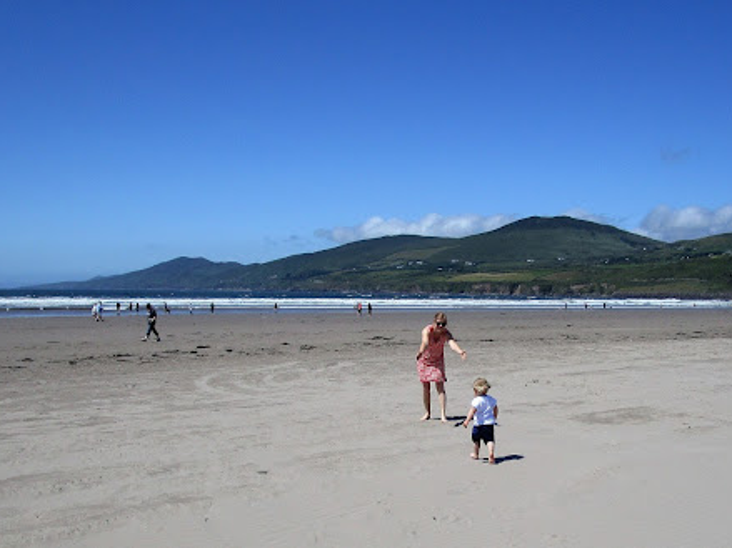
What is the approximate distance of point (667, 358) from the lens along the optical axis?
20531 millimetres

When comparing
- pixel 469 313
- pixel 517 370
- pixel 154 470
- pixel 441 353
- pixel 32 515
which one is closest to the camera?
pixel 32 515

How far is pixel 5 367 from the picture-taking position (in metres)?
20.2

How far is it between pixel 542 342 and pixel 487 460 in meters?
20.9

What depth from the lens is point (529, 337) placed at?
3228 cm

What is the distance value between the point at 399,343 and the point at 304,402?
1557 centimetres

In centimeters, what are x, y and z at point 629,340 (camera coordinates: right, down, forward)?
(1066, 270, 2926)

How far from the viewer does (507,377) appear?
55.1ft

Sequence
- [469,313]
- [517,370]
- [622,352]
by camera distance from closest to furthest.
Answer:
[517,370] < [622,352] < [469,313]

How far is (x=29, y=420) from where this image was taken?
37.8ft

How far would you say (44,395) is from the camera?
14387mm

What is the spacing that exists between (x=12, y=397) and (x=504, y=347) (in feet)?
56.2

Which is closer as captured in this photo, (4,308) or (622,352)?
(622,352)

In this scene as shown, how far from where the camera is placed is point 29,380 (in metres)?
17.0

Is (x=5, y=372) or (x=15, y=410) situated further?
(x=5, y=372)

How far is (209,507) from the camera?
7.03 meters

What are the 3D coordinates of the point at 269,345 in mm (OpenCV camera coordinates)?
(-3624, 2706, 27783)

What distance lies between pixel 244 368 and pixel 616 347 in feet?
44.0

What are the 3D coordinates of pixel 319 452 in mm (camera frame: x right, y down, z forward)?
(-575, 2222, 9153)

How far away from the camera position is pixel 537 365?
1931 cm

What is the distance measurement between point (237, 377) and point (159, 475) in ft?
31.1

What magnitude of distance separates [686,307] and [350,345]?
62.0m

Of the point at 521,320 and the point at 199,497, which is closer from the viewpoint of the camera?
the point at 199,497
